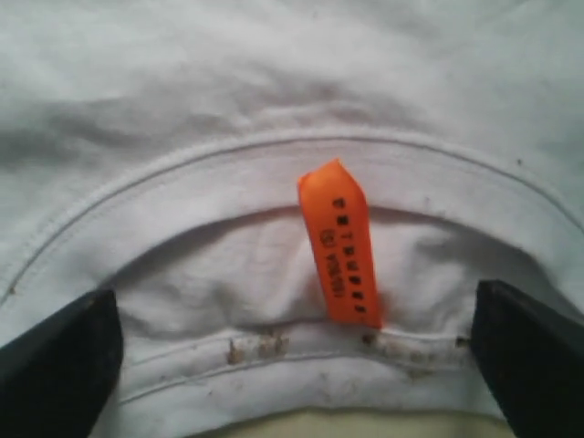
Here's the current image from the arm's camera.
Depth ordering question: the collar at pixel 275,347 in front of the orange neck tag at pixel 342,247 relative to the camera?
No
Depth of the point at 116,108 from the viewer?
Approximately 11.1 cm
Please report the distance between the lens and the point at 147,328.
Approximately 12.2 cm
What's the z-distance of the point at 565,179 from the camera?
Approximately 12.1 cm
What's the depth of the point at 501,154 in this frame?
Approximately 11.9 cm
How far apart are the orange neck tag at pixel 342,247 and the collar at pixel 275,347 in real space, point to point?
Approximately 3.9 cm
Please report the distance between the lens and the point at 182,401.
Approximately 12.4 cm
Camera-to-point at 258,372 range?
Approximately 12.5 cm
